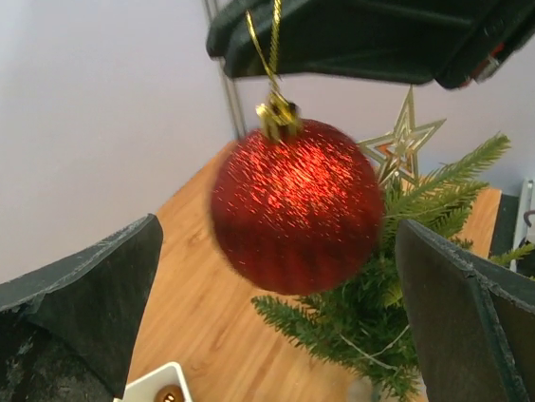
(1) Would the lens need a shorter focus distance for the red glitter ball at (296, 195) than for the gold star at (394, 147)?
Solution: yes
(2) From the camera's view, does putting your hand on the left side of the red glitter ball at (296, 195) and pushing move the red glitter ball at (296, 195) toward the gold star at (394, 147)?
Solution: yes
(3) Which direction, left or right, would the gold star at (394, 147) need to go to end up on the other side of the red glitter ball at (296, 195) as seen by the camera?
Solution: left
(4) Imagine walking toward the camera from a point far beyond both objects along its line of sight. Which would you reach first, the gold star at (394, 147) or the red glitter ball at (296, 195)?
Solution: the gold star
